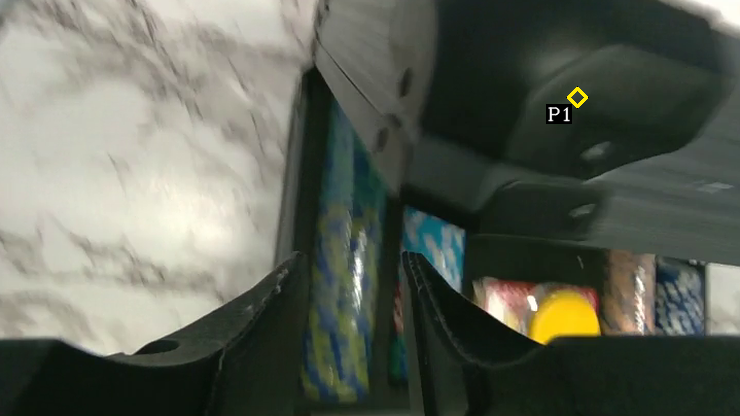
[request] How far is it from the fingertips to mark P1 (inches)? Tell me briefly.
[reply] Measured from the fingertips, mark P1 is 3.7 in away.
